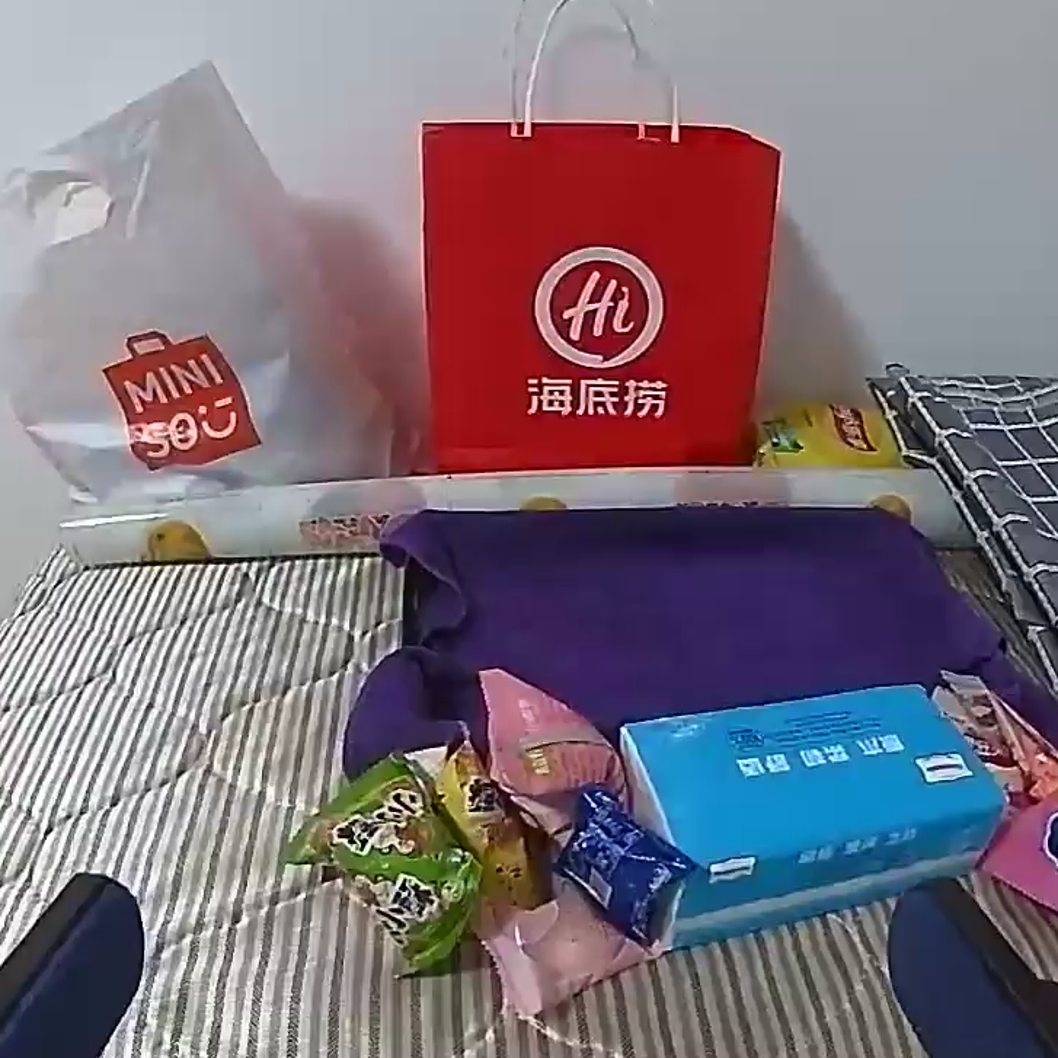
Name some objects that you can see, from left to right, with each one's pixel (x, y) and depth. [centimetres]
1. green snack bag: [384, 834], 31.5 cm
2. yellow snack bag: [467, 796], 35.6 cm
3. pink snack bag: [542, 753], 35.5 cm
4. pink snack bag: [545, 955], 32.3 cm
5. dark blue snack packet: [630, 872], 32.3 cm
6. blue tissue pack: [790, 811], 33.4 cm
7. yellow snack bag: [808, 434], 66.1 cm

